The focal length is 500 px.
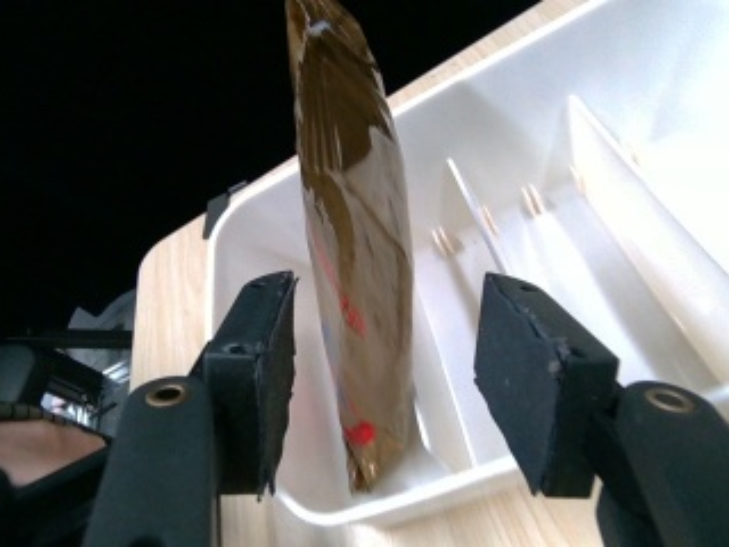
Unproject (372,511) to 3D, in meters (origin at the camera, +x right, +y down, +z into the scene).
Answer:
(0.003, 0.081, 0.168)

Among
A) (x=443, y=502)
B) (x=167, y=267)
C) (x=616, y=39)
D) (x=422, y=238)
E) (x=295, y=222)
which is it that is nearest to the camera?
(x=443, y=502)

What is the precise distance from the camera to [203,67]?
0.884m

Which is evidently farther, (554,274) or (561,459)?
(554,274)

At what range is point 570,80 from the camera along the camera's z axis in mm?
219

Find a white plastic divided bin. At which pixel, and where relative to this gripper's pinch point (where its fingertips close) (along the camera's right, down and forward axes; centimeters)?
(654, 215), offset (10.2, -2.7, 7.1)

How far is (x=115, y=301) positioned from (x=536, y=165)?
1.351 metres

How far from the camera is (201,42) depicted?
85.0cm

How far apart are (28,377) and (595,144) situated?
0.395m

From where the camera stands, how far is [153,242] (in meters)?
1.208

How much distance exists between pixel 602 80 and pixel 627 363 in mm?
122

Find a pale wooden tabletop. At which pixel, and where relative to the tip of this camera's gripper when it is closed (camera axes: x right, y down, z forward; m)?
[167, 297], offset (-0.158, 0.012, 0.270)

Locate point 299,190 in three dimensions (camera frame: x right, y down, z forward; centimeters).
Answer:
(-3.2, -4.0, 23.9)

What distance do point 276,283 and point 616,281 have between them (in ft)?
0.611

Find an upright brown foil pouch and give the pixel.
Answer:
(358, 245)

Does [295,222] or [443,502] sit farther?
[295,222]

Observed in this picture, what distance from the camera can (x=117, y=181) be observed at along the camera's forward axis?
1051mm

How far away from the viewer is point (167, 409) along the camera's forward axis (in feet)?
0.209

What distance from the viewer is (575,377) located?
7.1 cm

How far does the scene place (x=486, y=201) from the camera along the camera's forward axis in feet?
0.858
